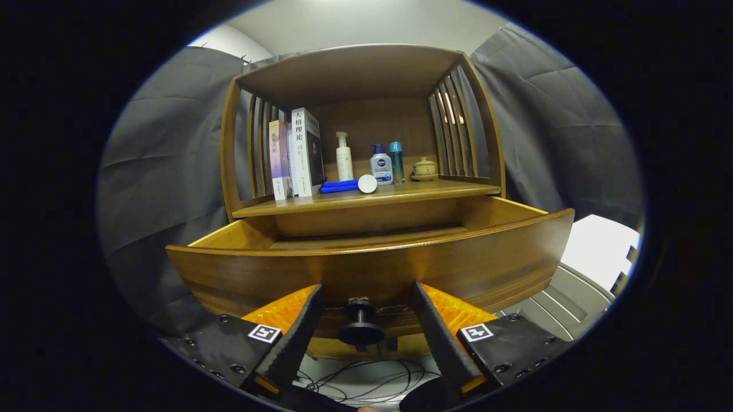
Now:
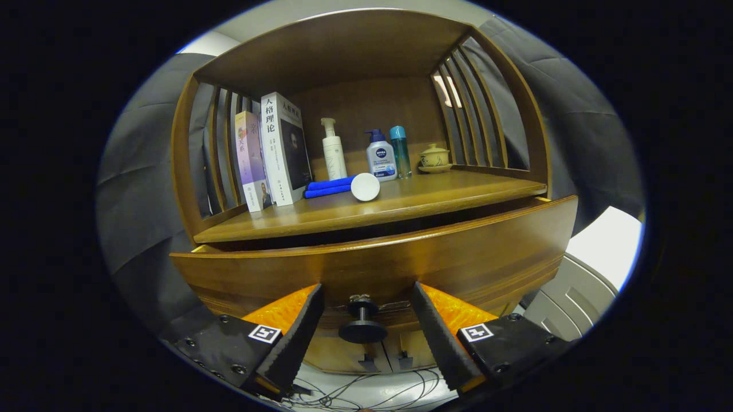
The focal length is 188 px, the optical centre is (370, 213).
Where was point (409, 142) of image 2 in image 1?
[404, 155]
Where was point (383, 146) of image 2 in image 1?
[383, 157]
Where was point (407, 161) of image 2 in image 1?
[401, 171]
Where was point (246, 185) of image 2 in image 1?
[275, 179]
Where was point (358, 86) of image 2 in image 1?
[368, 105]
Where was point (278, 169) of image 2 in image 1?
[302, 169]
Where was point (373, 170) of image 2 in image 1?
[374, 175]
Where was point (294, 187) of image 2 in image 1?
[313, 184]
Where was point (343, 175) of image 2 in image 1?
[351, 178]
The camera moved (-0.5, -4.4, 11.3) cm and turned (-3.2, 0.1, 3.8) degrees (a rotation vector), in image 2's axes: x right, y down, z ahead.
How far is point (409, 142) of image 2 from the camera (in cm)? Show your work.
In image 1: (404, 155)
Lens distortion: too large to triangulate
Depth ~ 48.5 cm
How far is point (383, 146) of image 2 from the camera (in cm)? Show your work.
In image 1: (383, 157)
Lens distortion: too large to triangulate
Depth ~ 39.1 cm
